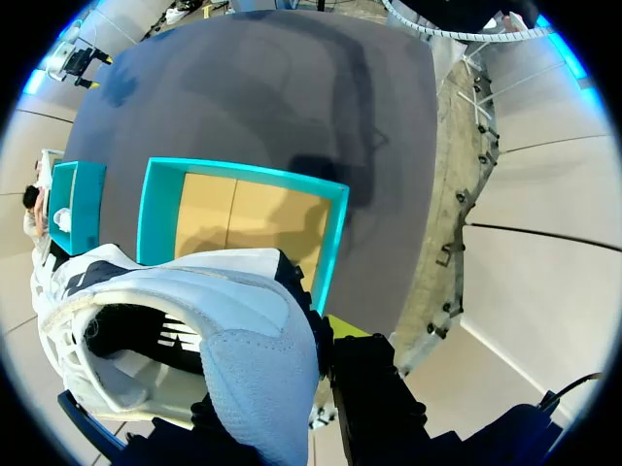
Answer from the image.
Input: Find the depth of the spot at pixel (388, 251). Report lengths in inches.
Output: 17.6in
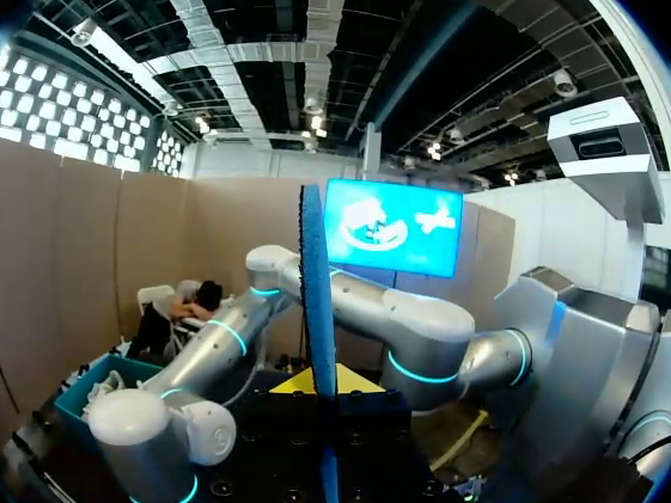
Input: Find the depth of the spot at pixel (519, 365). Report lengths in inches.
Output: 13.8in
